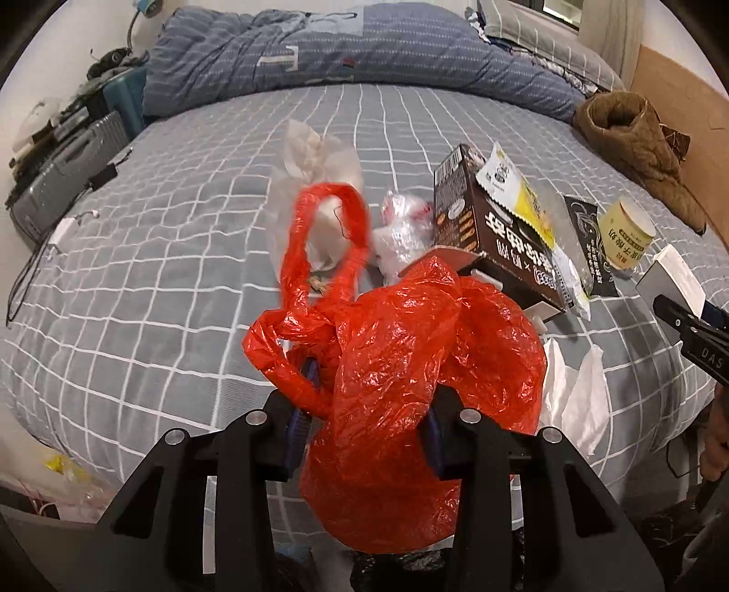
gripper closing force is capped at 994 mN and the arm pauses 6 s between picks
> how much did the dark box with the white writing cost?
can't tell the price from the photo
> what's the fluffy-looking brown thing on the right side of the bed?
a bundled-up brown cloth or garment
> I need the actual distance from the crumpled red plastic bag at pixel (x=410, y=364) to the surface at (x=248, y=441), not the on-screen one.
5.2 centimetres
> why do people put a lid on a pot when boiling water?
it keeps the heat in so the water boils faster.
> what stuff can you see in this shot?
plastic bags, a dark printed box, packets, a yellow tub, crumpled tissue, bedding, a brown bundle, a grey case, gripper jaws
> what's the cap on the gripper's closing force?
994 mN
